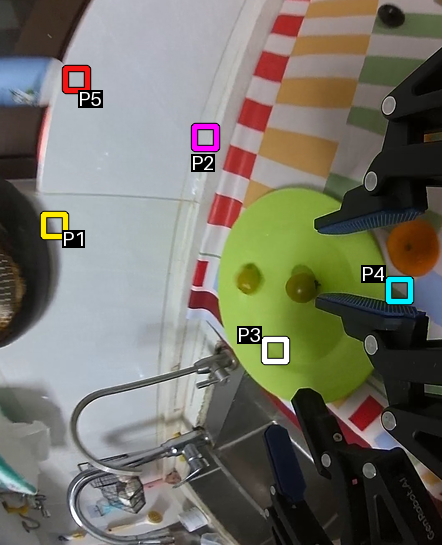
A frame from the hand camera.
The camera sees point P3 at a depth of 0.278 m.
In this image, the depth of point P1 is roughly 0.247 m.
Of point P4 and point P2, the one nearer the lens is point P4.
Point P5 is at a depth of 0.178 m.
